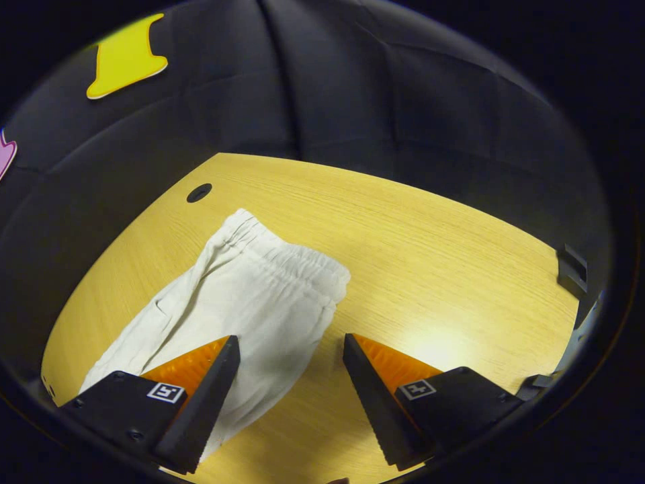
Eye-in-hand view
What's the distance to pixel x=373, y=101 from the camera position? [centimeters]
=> About 45.0 centimeters
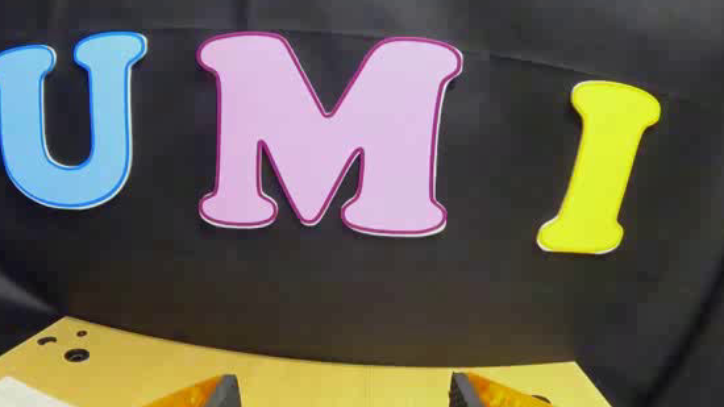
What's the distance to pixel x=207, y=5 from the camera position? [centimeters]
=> About 48.2 centimeters
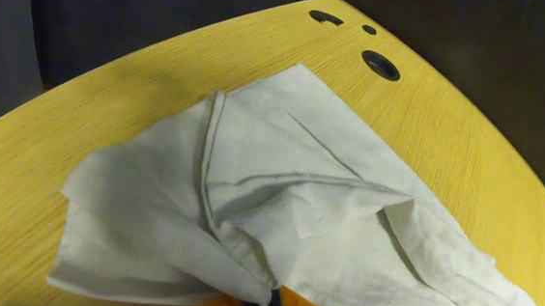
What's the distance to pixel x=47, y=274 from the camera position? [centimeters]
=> About 10.3 centimeters
